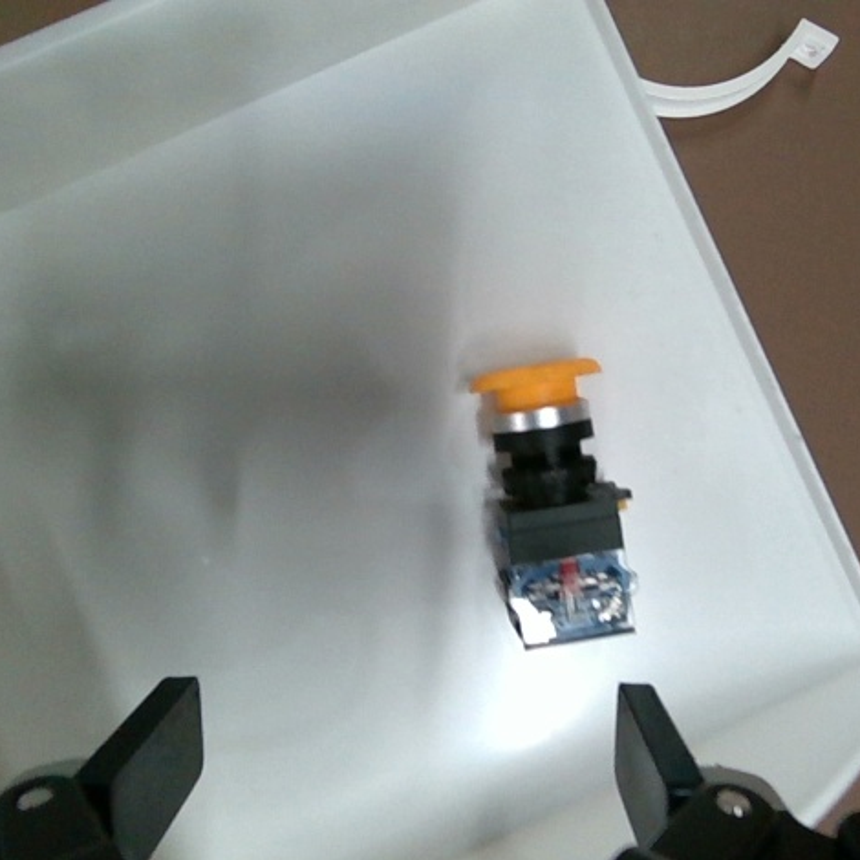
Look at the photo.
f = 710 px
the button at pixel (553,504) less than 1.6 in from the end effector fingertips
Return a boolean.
false
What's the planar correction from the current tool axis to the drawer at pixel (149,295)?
left 3.4 in, then up 3.9 in
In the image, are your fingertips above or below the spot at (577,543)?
below
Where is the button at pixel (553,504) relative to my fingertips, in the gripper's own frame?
right 1.5 in, then up 1.4 in, then forward 1.8 in
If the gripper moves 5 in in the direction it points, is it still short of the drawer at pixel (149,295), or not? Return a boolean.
false
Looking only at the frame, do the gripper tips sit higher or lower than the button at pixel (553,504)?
lower
